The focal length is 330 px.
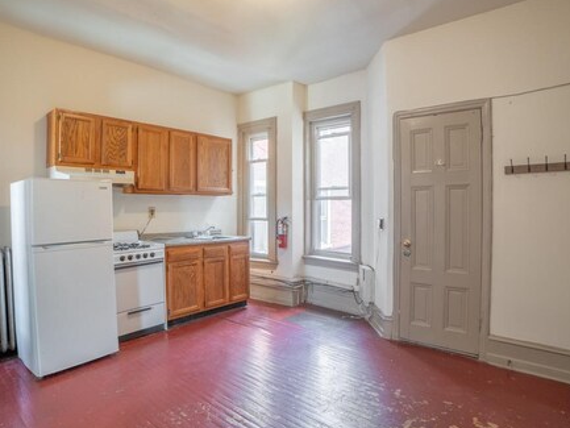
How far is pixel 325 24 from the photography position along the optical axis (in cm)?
309

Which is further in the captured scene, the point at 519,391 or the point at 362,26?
the point at 362,26

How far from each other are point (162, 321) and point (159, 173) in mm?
1697

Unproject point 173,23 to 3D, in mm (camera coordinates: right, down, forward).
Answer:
(-1033, -1764, 3049)

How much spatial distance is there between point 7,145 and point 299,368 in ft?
11.0

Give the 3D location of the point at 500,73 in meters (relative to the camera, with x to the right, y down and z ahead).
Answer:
(1.82, -1.18, 2.78)

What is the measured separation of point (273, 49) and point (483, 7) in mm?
1978

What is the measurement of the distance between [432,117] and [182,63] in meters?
2.93

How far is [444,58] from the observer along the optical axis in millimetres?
3038

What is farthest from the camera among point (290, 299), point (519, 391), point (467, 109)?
point (290, 299)

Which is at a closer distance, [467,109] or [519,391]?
[519,391]

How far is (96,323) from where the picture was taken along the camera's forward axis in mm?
2947

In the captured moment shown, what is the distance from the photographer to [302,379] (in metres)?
2.65

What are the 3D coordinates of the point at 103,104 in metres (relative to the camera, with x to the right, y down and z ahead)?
(-2.06, -1.24, 3.76)

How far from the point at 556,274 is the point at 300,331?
2.36m

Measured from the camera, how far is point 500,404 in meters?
2.29

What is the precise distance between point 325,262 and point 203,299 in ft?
5.35

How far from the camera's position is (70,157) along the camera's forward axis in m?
3.22

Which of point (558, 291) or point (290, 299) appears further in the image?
point (290, 299)

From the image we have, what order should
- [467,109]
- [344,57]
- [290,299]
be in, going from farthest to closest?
[290,299]
[344,57]
[467,109]

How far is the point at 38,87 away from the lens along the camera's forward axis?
10.8 ft

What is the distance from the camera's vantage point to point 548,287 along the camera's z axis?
263cm

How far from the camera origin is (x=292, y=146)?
4525mm
